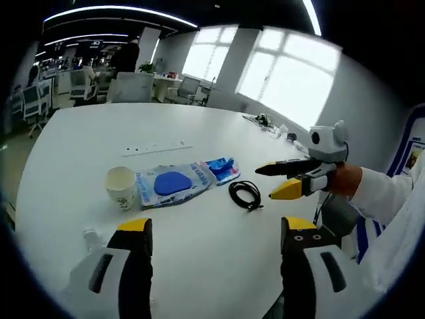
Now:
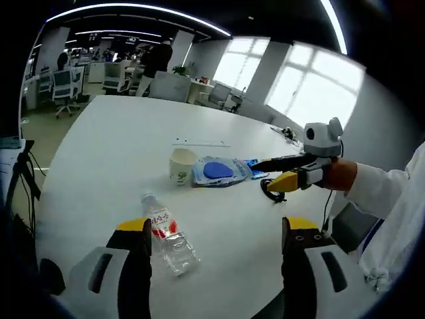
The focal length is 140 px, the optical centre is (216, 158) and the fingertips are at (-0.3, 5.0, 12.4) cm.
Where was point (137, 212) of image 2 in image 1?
[80, 251]
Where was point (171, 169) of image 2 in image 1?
[110, 194]
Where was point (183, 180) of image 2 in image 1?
[127, 205]
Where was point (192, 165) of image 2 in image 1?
[130, 187]
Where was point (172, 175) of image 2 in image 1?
[113, 201]
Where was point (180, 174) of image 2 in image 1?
[120, 200]
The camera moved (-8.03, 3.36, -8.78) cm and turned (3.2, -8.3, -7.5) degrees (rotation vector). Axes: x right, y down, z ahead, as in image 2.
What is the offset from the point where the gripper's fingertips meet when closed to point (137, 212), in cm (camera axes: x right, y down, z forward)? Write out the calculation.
Match in image 1: (80, 251)
Lens distortion: too large to triangulate
Depth by eye: about 24.4 cm
Right of the camera: about -16.6 cm
Down from the camera: about 11.4 cm
Offset = (right, down, depth) - fingertips = (-16.6, 11.4, 24.4) - (-0.3, 5.0, 12.4) = (-16.3, 6.4, 12.0) cm
Between the fingers? no
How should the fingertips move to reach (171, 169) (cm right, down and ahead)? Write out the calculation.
Match in image 1: (110, 194)
Lens distortion: too large to triangulate
Depth by eye: about 32.7 cm
Right of the camera: about -11.0 cm
Down from the camera: about 2.6 cm
Offset = (right, down, depth) - fingertips = (-11.0, 2.6, 32.7) - (-0.3, 5.0, 12.4) = (-10.7, -2.4, 20.3) cm
Between the fingers? no
